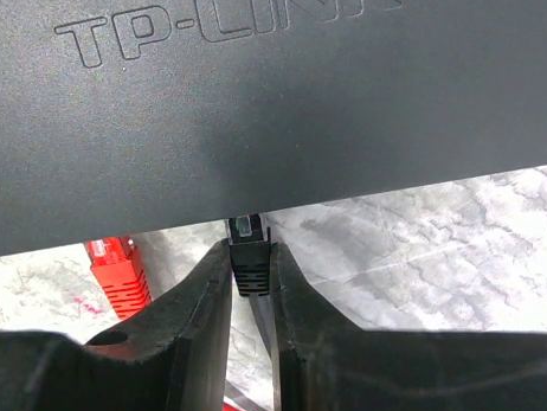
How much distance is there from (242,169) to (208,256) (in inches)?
1.07

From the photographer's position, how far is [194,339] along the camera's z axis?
2.96 inches

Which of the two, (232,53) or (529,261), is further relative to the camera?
(529,261)

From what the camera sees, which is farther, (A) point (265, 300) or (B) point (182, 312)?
(A) point (265, 300)

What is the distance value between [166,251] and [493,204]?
10.8 centimetres

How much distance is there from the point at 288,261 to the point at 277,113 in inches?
1.54

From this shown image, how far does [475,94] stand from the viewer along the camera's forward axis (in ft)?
0.360

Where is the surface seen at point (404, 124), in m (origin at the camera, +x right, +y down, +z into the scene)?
(0.032, -0.019, 0.113)

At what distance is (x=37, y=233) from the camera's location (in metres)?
0.124

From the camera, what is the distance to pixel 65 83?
0.108 meters

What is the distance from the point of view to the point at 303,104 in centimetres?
11.1

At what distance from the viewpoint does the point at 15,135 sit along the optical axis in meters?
0.113

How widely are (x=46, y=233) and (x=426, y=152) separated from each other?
0.333 ft

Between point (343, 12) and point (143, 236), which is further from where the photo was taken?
point (143, 236)

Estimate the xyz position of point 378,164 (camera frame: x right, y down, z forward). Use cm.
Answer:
(2.6, -1.0, 11.7)

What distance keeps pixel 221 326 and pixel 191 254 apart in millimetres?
52

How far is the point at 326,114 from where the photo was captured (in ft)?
0.366

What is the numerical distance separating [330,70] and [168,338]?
69 millimetres

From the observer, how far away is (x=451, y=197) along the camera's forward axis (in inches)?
5.85

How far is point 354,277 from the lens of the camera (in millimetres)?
161

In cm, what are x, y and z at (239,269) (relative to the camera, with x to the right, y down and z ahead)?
(-1.0, 1.9, 14.2)

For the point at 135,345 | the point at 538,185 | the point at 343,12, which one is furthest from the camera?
the point at 538,185

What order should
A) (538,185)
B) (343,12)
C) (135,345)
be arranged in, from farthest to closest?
(538,185) > (343,12) > (135,345)
